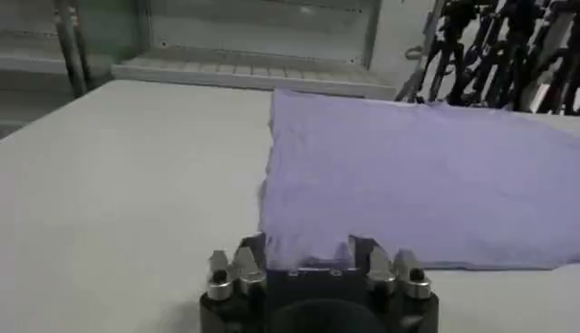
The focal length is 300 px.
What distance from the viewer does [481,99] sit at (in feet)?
3.983

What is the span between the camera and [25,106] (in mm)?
1248

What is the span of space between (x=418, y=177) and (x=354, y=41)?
108.4 centimetres

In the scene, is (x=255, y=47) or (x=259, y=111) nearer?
(x=259, y=111)

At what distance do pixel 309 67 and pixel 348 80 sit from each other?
198mm

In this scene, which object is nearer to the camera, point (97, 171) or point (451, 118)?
point (97, 171)

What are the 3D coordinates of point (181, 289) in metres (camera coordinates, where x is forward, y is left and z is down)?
(0.191, 0.070, 0.076)

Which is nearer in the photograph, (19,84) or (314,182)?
(314,182)

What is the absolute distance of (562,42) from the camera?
1.244 m

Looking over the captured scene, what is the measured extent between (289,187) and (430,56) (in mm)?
1128

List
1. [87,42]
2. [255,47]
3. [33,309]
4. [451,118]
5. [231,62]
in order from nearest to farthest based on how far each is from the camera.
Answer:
[33,309], [451,118], [87,42], [231,62], [255,47]

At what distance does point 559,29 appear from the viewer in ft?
4.149

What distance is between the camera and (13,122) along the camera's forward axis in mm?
1272

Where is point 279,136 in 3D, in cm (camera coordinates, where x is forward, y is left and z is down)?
(41.3, 1.6, -4.7)

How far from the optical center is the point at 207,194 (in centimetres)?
28.2

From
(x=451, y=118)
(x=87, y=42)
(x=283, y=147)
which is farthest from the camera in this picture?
(x=87, y=42)

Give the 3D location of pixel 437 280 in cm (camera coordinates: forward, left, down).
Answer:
(22.1, -10.9, 8.2)

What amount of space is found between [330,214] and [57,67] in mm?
974

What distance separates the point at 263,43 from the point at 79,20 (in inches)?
26.12

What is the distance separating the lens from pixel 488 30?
0.941 m

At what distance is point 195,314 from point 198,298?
11 mm

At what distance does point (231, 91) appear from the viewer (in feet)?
1.891

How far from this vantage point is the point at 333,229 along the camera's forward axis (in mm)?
255
